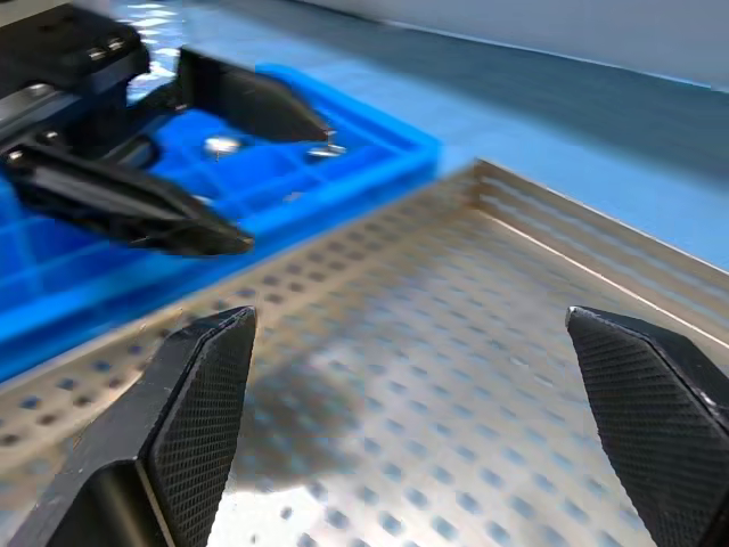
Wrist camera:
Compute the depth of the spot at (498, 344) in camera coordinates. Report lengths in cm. 23.5 centimeters.
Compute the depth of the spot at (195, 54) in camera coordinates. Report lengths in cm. 18.6 centimeters.
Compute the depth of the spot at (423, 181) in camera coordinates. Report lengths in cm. 28.3 centimeters.
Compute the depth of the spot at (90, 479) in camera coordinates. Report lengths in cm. 5.3 centimeters.
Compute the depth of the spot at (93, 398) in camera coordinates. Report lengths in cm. 20.0 centimeters.
